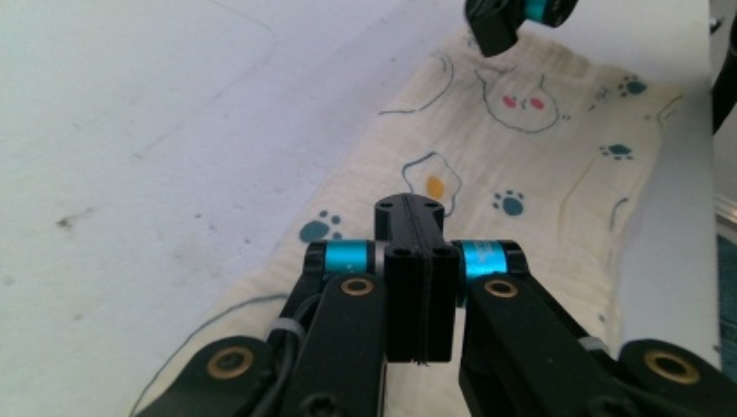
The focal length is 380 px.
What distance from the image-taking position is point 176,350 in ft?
0.44

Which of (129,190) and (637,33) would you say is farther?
(637,33)

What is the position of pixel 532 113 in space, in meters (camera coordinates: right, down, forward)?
(0.099, -0.058, 0.228)

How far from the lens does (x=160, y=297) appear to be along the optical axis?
14.2 centimetres

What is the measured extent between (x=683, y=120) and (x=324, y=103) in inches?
9.11

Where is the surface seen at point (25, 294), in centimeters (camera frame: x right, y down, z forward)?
(-12.6, 3.1, 13.7)

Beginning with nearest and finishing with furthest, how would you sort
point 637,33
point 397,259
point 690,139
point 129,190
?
1. point 397,259
2. point 129,190
3. point 690,139
4. point 637,33

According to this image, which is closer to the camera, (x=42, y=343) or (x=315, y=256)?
(x=315, y=256)

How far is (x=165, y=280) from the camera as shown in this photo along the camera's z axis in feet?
0.48

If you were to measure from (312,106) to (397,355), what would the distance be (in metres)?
0.16

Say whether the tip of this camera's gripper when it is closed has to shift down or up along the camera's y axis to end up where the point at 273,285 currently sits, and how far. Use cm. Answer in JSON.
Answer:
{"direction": "down", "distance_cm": 2.3}

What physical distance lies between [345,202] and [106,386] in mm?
111

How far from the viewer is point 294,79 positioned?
222 millimetres

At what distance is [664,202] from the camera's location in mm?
200

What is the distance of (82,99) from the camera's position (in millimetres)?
195

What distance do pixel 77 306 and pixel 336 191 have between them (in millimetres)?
110

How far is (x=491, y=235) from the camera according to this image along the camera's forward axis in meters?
0.17

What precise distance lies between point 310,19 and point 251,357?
0.25 metres

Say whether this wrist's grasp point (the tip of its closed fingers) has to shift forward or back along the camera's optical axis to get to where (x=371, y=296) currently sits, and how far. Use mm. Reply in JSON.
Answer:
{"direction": "back", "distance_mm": 45}

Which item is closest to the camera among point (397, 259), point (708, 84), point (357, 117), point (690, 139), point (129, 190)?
point (397, 259)

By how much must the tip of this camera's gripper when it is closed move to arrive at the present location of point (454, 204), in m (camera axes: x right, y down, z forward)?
(0.032, -0.010, 0.069)

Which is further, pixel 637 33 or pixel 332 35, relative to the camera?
pixel 637 33

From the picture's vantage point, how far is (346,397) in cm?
4.8

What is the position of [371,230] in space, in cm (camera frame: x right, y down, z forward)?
(0.1, 1.0, 16.9)

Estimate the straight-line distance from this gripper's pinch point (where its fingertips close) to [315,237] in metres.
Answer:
0.06

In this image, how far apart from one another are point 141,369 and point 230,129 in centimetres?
11.7

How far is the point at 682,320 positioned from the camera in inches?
6.42
